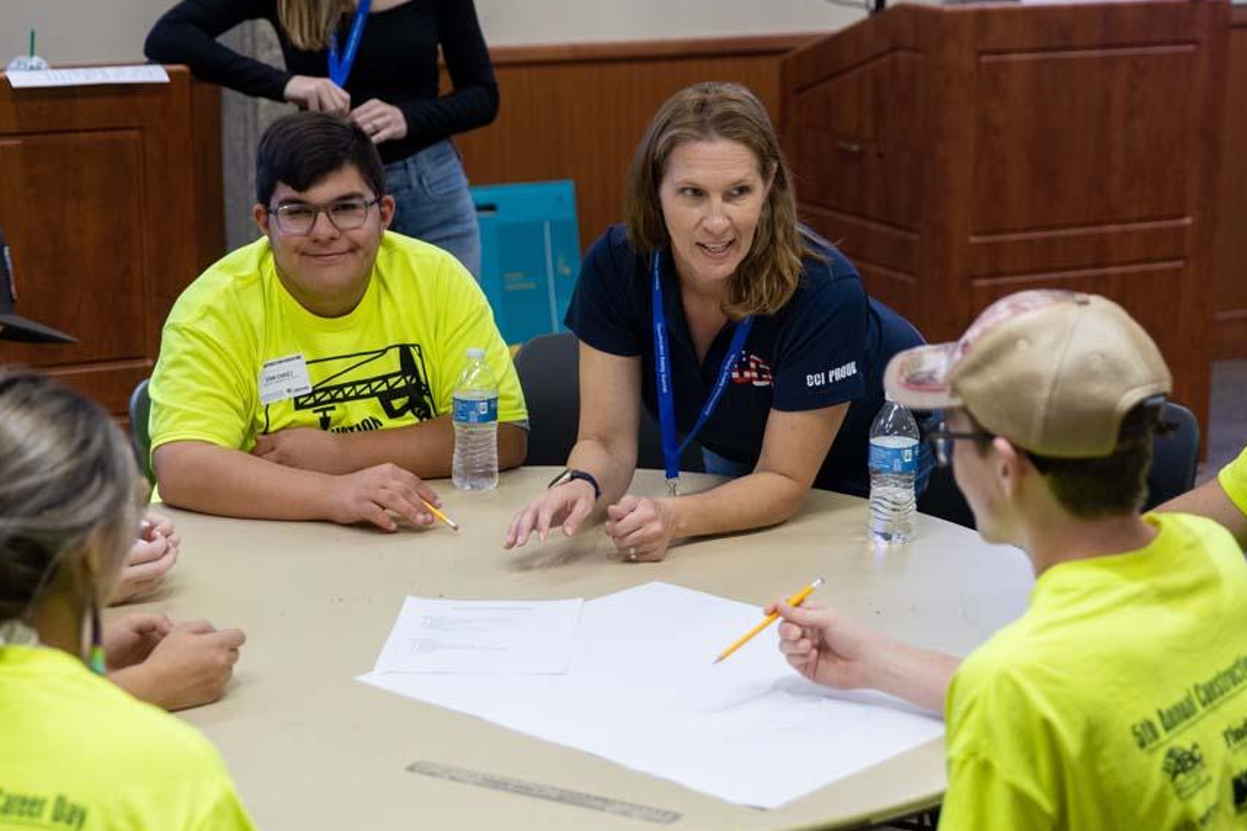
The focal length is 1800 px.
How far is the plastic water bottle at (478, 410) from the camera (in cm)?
295.5
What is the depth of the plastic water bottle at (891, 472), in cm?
271.5
